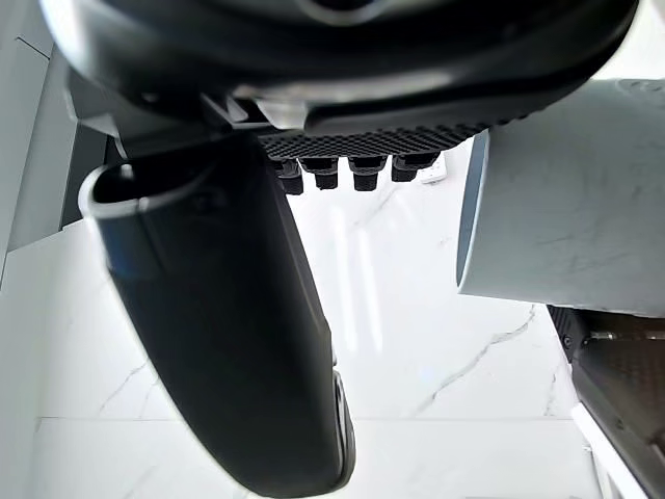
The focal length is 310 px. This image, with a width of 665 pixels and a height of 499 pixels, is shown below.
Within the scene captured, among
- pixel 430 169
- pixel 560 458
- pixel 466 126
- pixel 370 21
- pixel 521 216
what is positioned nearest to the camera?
pixel 370 21

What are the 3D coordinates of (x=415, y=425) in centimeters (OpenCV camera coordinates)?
(17.6, 39.9, 72.9)

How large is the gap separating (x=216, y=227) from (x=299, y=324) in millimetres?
25

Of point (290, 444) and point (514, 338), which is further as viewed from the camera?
point (514, 338)

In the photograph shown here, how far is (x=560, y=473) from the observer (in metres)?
0.60

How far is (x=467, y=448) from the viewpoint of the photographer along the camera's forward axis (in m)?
0.68

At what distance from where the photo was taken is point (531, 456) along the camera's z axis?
62.9 centimetres

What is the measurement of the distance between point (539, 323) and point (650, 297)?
669 mm

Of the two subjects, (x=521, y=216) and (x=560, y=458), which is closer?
(x=521, y=216)

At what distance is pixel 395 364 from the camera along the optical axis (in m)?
0.78

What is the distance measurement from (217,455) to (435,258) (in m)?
0.79

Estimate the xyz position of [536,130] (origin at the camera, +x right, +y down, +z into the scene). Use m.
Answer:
(0.059, -0.037, 0.094)

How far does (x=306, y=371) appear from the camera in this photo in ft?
0.21

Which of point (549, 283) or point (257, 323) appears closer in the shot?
point (257, 323)

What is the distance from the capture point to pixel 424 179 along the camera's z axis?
858 mm

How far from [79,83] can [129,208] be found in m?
0.02

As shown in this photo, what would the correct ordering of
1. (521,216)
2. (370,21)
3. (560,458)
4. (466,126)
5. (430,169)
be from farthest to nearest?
(430,169)
(560,458)
(521,216)
(466,126)
(370,21)

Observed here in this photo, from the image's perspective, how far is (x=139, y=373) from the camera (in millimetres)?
1084

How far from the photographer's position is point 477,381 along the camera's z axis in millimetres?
701

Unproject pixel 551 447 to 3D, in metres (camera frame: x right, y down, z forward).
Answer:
(0.424, 0.386, 0.620)

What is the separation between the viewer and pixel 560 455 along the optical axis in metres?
0.61

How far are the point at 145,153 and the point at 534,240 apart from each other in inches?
4.51

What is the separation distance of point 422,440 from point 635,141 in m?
0.78
